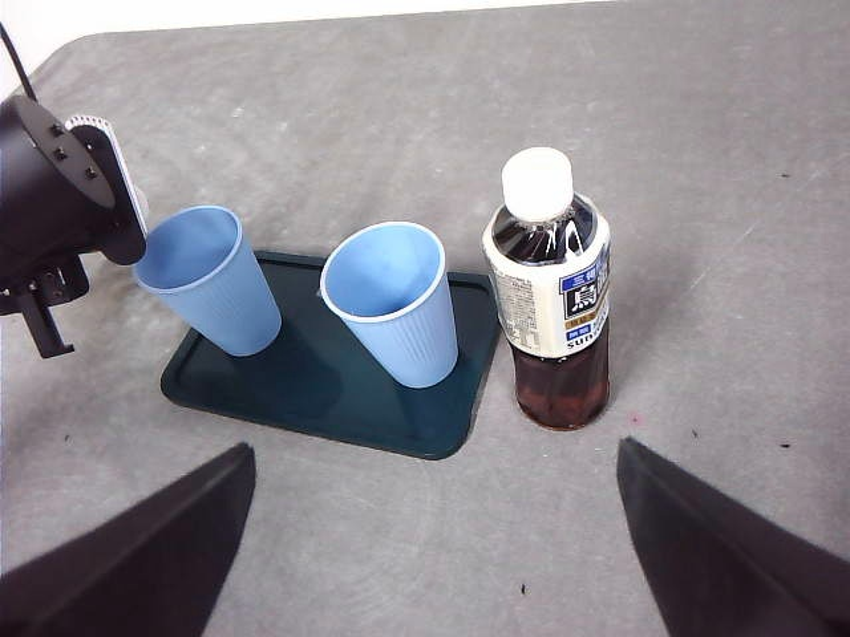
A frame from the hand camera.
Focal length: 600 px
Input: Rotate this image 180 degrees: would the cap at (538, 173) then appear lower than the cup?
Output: Yes
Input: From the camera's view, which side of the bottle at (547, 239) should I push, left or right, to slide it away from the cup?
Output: Left
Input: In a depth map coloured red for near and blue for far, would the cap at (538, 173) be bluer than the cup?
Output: No
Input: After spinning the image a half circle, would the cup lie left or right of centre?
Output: Right
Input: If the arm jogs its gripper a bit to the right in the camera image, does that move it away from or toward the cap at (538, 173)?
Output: Toward
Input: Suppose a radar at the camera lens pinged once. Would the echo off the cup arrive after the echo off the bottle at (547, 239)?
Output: Yes
